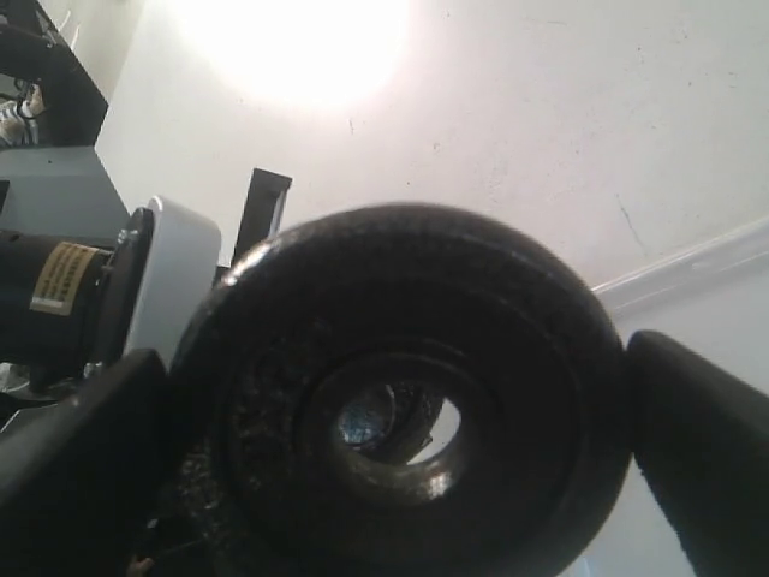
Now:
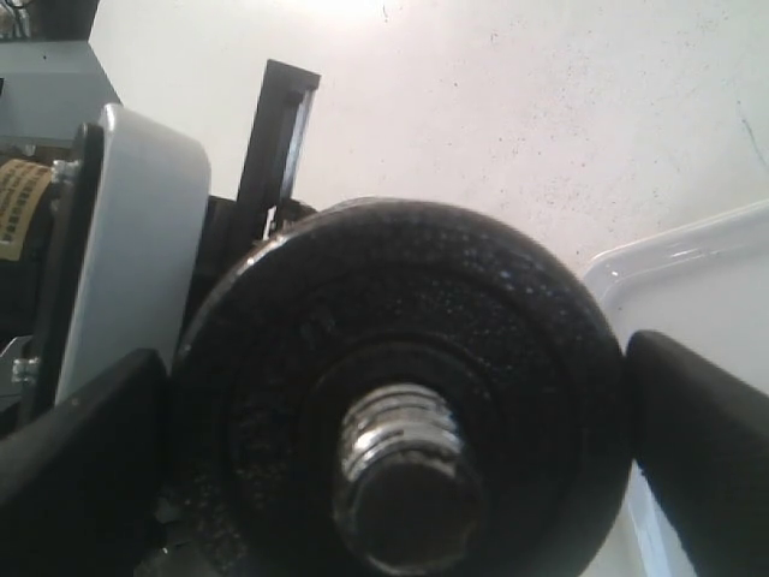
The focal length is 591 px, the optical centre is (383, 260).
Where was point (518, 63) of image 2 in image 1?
[455, 166]
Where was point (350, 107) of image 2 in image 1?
[323, 202]
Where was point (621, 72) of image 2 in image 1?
[532, 173]
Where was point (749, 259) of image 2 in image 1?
[633, 317]
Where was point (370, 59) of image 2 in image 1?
[340, 163]
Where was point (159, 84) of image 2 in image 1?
[158, 185]
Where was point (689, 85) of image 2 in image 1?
[581, 183]
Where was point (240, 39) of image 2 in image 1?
[231, 146]
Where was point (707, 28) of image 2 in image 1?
[591, 139]
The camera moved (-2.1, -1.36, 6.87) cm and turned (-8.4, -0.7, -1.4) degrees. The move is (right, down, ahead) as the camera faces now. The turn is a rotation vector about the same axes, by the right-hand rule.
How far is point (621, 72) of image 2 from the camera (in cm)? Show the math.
Match in image 1: (532, 173)
Lens distortion: small
With the camera's turn undone = (532, 173) rotated by (8.4, 0.7, 1.4) degrees = (548, 85)
Shift in x = 548 - 621 = -73 px
Pixels from centre = 548 - 383 = 165 px
Depth = (focal length · move right - pixels from centre · move ahead) / shift = (591 · (-2.1) - 165 · 6.87) / (-73) = (-1241.1 - 1133.55) / (-73) = -2374.65 / (-73) = 32.5 cm
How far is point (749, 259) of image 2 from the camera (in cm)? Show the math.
Match in image 1: (633, 317)
Lens distortion: small
With the camera's turn undone = (633, 317) rotated by (8.4, 0.7, 1.4) degrees = (640, 236)
Shift in x = 640 - 749 = -109 px
Pixels from centre = 640 - 383 = 257 px
Depth = (focal length · move right - pixels from centre · move ahead) / shift = (591 · (-2.1) - 257 · 6.87) / (-109) = (-1241.1 - 1765.59) / (-109) = -3006.69 / (-109) = 27.6 cm
